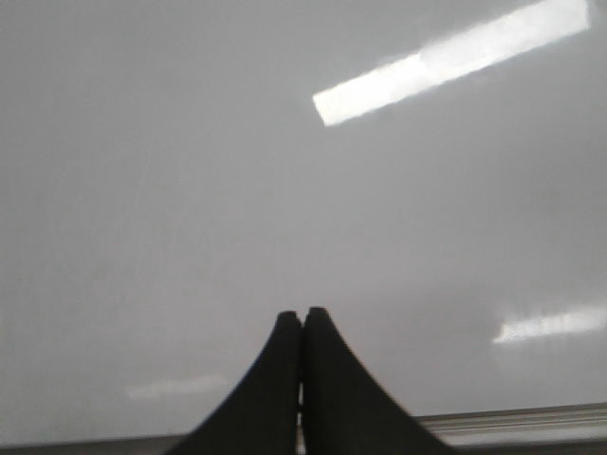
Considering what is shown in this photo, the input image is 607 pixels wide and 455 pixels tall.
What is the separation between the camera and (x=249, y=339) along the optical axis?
0.334 metres

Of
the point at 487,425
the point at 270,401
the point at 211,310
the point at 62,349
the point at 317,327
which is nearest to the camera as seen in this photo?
the point at 270,401

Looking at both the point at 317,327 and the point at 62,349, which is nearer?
the point at 317,327

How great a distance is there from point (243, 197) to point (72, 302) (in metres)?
0.176

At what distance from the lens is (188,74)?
40.0 cm

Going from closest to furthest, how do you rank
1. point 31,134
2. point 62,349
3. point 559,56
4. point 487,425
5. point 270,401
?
point 270,401, point 487,425, point 559,56, point 62,349, point 31,134

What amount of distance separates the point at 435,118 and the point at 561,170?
8.5 centimetres

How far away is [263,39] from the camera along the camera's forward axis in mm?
382

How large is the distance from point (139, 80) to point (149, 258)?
163 millimetres

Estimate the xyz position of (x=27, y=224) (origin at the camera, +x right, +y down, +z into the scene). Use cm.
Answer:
(-25.7, 0.6, 43.1)

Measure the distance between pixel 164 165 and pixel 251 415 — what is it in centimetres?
34.7

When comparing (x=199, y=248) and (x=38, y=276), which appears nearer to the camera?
(x=199, y=248)

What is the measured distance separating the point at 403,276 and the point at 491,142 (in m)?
0.105

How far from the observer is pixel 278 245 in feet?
1.119

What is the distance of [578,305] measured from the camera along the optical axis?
10.81 inches

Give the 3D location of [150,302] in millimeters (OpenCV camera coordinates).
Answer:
(-124, 67, 367)

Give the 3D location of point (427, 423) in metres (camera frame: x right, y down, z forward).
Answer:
(0.072, 0.123, 0.280)

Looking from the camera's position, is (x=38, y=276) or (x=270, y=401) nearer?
(x=270, y=401)

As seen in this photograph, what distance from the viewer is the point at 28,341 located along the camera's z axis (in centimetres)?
40.2

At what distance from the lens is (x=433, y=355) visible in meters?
0.294

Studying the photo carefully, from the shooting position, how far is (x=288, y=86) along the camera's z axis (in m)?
0.366

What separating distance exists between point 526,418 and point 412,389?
66 mm

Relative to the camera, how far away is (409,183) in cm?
31.8
